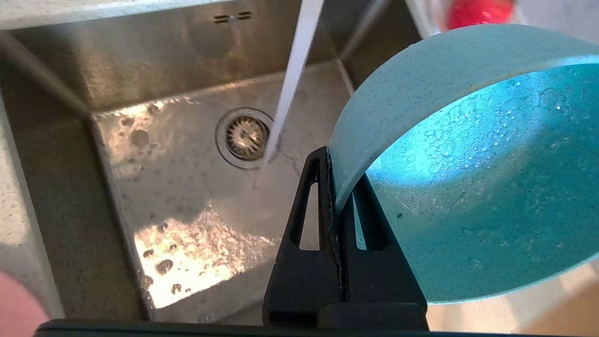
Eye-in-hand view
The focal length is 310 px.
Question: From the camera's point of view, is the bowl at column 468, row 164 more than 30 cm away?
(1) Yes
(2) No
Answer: 2

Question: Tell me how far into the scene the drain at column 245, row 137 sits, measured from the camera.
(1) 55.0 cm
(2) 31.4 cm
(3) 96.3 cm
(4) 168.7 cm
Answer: 1

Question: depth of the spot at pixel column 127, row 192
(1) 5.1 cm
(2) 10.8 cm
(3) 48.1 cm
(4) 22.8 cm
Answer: 3

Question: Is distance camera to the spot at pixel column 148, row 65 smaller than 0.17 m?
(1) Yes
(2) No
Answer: 2

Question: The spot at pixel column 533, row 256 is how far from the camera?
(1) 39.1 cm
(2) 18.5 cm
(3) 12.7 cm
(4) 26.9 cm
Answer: 3

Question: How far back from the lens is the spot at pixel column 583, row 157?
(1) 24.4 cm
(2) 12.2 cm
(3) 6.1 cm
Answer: 2

